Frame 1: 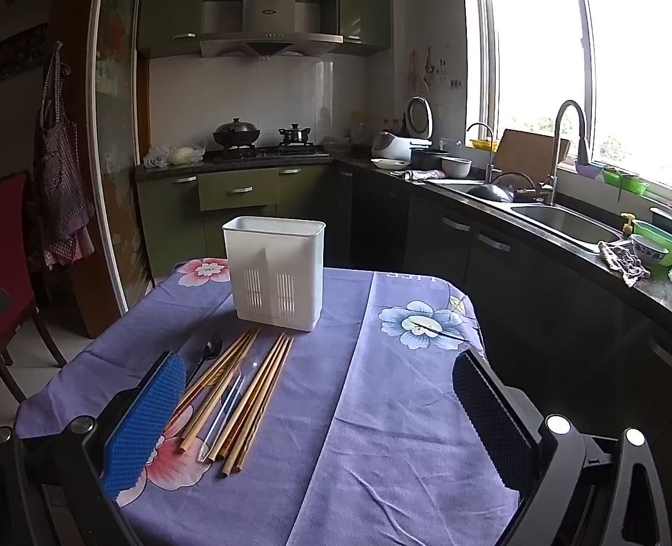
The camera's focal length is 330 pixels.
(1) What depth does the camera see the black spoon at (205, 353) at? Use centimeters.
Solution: 44.5
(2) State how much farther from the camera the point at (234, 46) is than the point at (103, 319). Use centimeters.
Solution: 32.4
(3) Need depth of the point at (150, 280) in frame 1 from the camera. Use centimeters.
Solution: 204.1
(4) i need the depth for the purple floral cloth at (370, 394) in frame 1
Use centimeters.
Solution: 39.4
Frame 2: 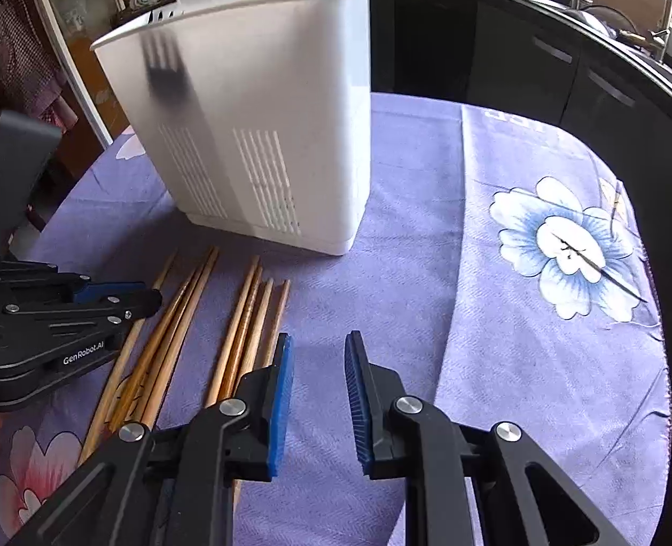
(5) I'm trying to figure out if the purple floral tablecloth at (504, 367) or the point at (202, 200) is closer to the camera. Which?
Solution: purple floral tablecloth at (504, 367)
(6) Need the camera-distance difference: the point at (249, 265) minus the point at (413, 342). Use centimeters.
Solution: 3.6
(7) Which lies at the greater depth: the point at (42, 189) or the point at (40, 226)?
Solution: point at (42, 189)
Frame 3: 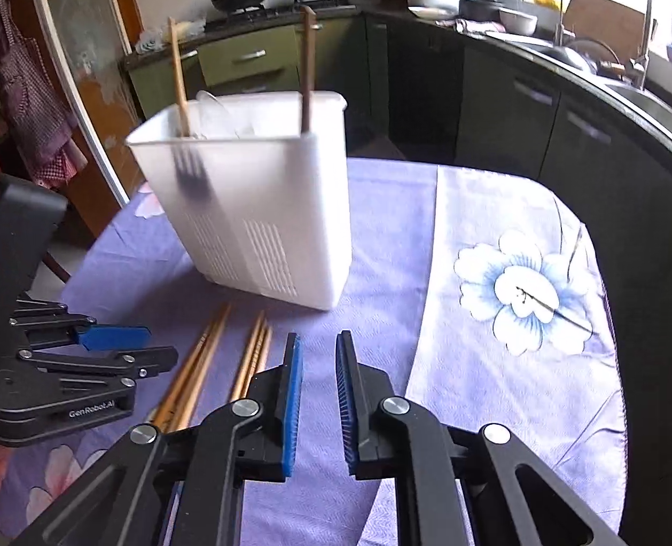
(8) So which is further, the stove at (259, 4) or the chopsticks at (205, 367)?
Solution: stove
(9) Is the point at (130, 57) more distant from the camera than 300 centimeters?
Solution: No
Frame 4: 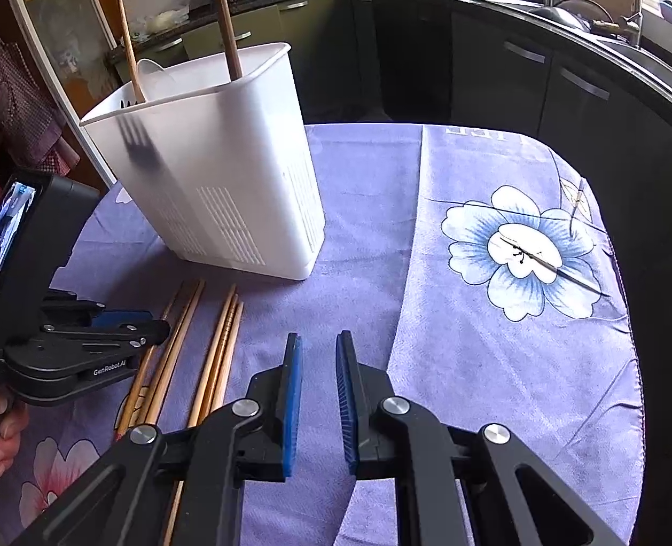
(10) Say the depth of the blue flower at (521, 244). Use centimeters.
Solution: 24.5
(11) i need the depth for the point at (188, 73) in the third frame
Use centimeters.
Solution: 134.9
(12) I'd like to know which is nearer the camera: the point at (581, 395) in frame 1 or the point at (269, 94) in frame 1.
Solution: point at (581, 395) in frame 1
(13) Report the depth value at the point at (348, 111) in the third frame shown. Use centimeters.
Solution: 181.5
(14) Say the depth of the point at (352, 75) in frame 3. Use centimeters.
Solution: 162.1
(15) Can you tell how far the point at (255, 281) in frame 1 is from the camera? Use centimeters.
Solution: 48.9
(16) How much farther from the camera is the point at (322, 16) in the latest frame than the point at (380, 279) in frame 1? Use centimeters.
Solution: 64.7
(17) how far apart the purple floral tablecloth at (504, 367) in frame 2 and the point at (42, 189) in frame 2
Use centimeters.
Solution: 265.7
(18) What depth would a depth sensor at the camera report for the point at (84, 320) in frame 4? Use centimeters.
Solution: 18.2
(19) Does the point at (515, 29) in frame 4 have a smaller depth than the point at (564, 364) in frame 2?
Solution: No
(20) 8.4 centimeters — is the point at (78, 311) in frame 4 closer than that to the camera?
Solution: No
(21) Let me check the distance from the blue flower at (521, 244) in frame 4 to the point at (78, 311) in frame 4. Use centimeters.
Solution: 34.6
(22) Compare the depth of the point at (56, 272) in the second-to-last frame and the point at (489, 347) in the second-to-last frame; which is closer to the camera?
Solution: point at (489, 347) in the second-to-last frame
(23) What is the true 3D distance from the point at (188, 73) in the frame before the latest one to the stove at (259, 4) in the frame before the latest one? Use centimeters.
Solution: 59.8
